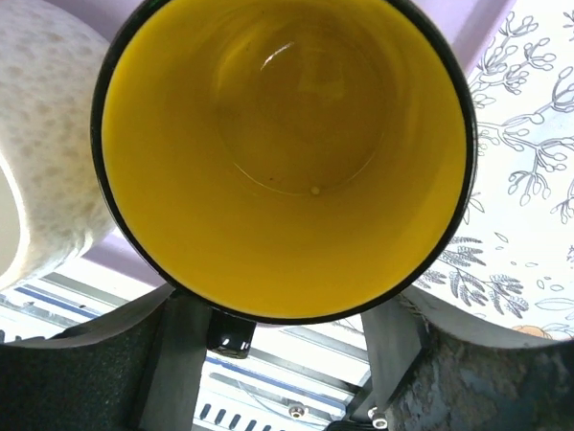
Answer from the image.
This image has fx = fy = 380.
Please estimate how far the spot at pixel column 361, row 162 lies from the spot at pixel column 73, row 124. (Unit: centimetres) 10.0 centimetres
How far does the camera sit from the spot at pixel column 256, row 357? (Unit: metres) 0.234 metres
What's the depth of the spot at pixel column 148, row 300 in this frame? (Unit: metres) 0.097 metres
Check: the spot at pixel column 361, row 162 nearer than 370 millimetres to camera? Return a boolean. true
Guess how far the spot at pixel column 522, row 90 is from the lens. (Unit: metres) 0.154 metres
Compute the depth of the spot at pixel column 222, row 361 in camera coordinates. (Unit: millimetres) 236 millimetres
